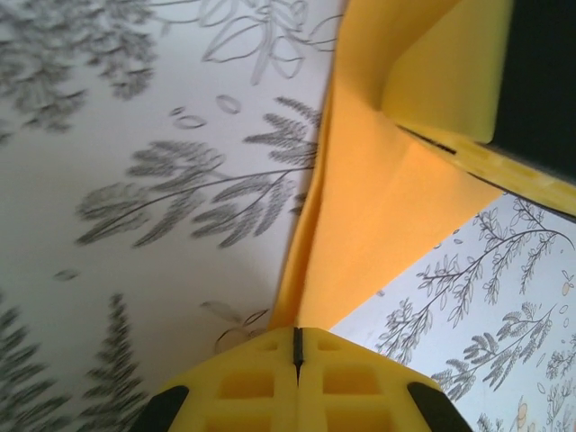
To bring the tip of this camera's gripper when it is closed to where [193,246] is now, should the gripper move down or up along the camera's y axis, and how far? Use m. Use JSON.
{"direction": "up", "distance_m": 0.028}

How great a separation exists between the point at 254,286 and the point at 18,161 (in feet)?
0.182

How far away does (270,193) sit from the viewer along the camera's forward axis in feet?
0.294

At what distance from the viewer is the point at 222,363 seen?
0.233ft

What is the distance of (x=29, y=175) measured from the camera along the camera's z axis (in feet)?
0.205

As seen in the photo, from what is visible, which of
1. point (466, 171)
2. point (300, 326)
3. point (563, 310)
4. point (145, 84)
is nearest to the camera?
point (145, 84)

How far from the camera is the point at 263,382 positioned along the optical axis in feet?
0.230

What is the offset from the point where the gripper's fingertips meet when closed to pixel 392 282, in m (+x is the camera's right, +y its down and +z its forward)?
(0.033, -0.012, 0.025)

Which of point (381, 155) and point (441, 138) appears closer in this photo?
point (441, 138)

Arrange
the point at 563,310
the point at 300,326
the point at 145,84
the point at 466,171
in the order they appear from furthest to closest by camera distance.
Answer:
the point at 563,310
the point at 466,171
the point at 300,326
the point at 145,84

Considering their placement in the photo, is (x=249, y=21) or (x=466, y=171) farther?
(x=466, y=171)

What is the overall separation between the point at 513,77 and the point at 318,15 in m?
0.051

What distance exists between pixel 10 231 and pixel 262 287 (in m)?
0.054

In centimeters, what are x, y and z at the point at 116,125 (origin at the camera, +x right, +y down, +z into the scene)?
(-3.5, -1.8, 6.9)

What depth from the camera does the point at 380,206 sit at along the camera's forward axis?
110 millimetres

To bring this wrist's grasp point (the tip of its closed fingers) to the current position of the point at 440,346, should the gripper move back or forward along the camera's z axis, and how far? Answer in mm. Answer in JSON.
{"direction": "forward", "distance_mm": 45}

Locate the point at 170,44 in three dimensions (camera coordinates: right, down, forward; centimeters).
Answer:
(-2.5, -3.6, 7.3)

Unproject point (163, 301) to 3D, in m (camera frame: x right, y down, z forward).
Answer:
(-0.028, 0.019, 0.078)

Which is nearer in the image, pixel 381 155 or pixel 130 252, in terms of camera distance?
pixel 130 252

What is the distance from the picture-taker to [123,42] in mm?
68

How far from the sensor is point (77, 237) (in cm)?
6.8

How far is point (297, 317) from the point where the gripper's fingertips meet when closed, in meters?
0.007

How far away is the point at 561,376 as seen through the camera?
0.693 ft

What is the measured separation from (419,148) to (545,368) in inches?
6.73

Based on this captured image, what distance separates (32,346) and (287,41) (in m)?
0.087

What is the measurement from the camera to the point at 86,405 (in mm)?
71
